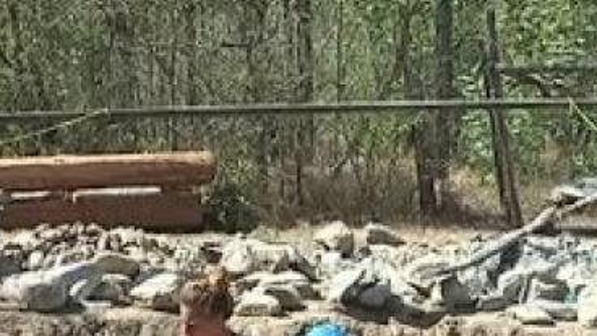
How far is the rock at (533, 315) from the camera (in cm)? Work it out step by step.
Opposite edges: (507, 314), (550, 314)
Real size ≈ 23.9 cm
Size in the image = 550 − 507 = 43 px
Focal length ≈ 1780 px
Distance from the camera = focal length × real size ÷ size in the image = 1780 × 23.9 ÷ 43 = 989.3 cm
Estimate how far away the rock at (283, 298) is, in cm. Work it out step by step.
Opposite edges: (256, 287), (305, 308)
Real size ≈ 30.4 cm
Size in the image = √((305 − 256)² + (308 − 287)²) = 53 px
Distance from the camera = focal length × real size ÷ size in the image = 1780 × 30.4 ÷ 53 = 1021.0 cm
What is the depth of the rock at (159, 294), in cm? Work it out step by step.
Opposite edges: (129, 292), (180, 292)
Real size ≈ 29.2 cm
Size in the image = 180 − 129 = 51 px
Distance from the camera = focal length × real size ÷ size in the image = 1780 × 29.2 ÷ 51 = 1019.1 cm
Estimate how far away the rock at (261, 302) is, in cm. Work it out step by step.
Opposite edges: (235, 308), (283, 309)
Real size ≈ 26.9 cm
Size in the image = √((283 − 235)² + (309 − 308)²) = 48 px
Distance from the camera = focal length × real size ÷ size in the image = 1780 × 26.9 ÷ 48 = 997.5 cm
